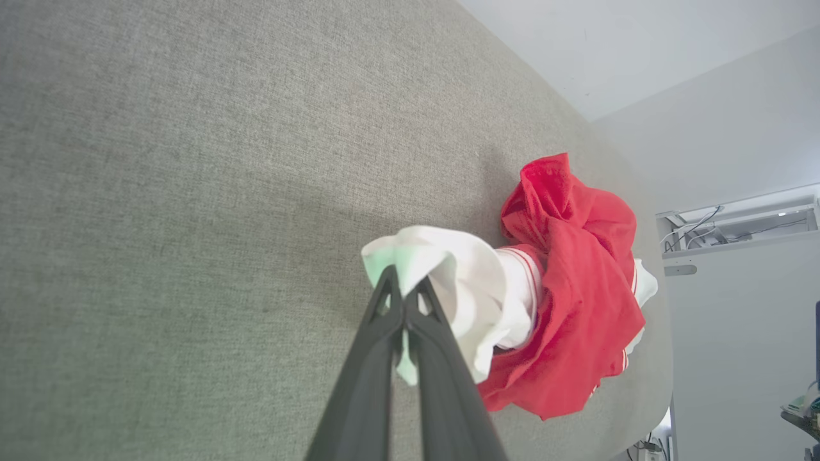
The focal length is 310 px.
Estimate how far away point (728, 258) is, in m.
1.48
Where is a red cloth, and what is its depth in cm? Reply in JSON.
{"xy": [587, 341], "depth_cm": 19.4}
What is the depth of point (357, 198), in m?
0.19
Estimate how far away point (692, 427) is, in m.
1.31
